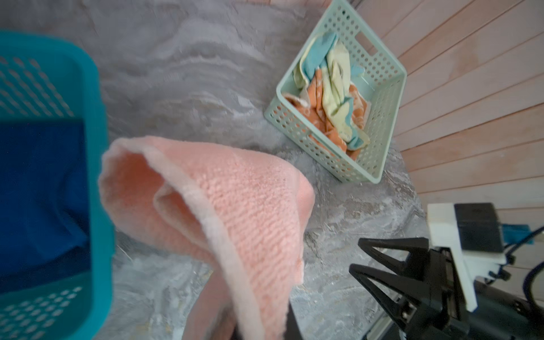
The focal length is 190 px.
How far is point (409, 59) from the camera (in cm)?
52.4
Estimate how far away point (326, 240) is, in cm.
38.9
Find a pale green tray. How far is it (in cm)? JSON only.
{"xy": [380, 86], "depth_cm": 52.9}
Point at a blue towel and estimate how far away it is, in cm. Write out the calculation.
Position in the image: (44, 197)
Endpoints: (44, 122), (44, 264)
Size in the image = 264 - 122 = 142 px
Actual size ≈ 16.1 cm
Depth = focal length * actual size / size in the image = 190 * 16.1 / 142 = 21.5 cm
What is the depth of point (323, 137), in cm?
32.9
